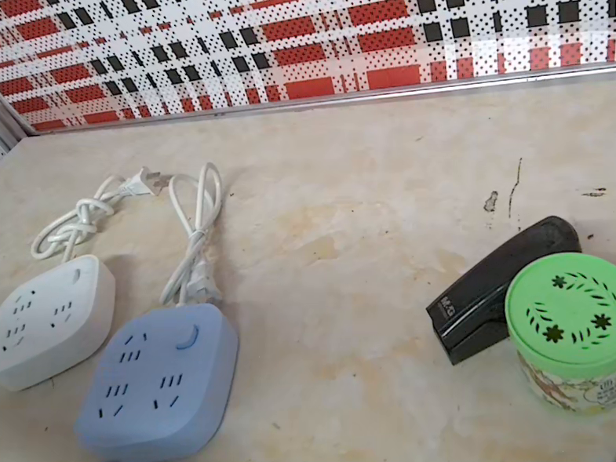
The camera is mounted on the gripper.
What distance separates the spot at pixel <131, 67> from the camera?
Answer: 748 millimeters
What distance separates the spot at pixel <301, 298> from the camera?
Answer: 416 millimeters
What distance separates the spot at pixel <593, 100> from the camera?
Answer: 437 millimeters
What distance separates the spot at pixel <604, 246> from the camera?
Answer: 340 millimeters
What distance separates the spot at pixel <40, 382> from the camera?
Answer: 467 millimeters
